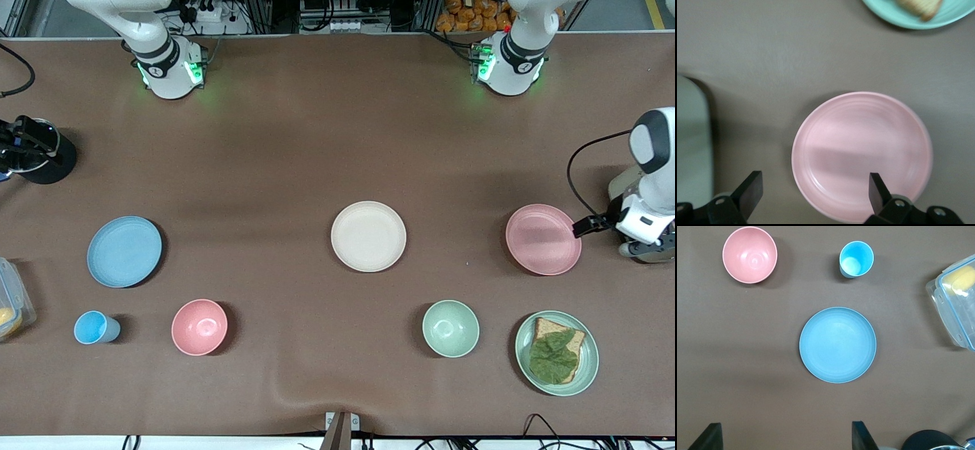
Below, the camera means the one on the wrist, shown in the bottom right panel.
What's the distance between the gripper's fingertips and the light blue plate at (x=838, y=345)? Use centimeters. No need to be exact. -> 45 centimeters.
